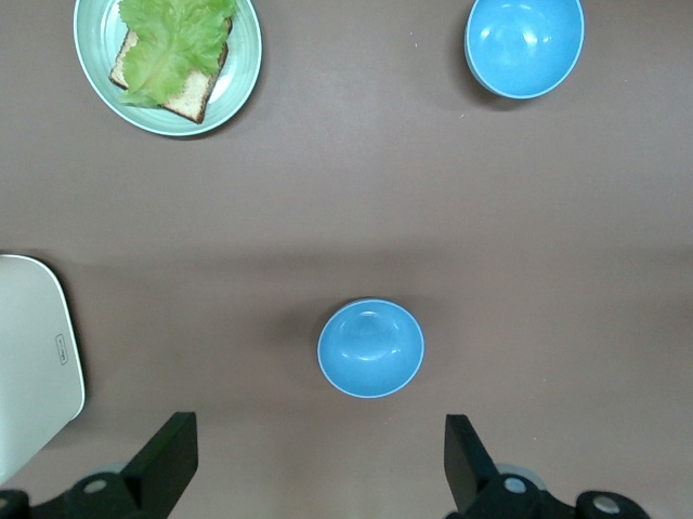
### left or right of the jaws: the blue bowl @ <371, 341>
Reply in plain English.
Relative to my fingers, the blue bowl @ <371, 341> is on my right.

### Forward gap along the tool axis between gripper tips and the blue bowl @ <371, 341> (centimetres)? Reply in plain English.
Counting only the direction the gripper points, the blue bowl @ <371, 341> is ahead of the jaw tips by 40.2 cm.

